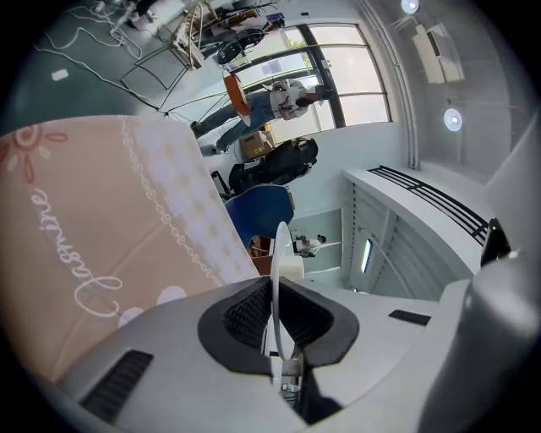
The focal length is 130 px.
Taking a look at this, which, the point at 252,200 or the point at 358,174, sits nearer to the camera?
the point at 252,200

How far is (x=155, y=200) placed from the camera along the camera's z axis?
0.169 meters

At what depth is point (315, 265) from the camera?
5074mm

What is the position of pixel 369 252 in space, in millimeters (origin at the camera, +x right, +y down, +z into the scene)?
(2221, 849, 2418)

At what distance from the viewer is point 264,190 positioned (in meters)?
0.880

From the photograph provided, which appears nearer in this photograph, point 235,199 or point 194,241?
point 194,241

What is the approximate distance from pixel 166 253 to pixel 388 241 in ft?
10.168

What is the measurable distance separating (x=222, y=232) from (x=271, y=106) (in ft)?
4.574

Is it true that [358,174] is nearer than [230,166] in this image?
No

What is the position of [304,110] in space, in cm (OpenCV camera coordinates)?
(35.4, -113.1, 112.5)

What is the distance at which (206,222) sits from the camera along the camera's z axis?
0.287m

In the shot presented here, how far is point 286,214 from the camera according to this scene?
100.4 centimetres

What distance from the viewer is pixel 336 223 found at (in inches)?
160.83

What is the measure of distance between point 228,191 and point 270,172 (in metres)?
0.610

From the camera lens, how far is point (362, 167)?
3093 millimetres

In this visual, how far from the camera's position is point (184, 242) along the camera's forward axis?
0.213 metres

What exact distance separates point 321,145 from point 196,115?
9.693ft
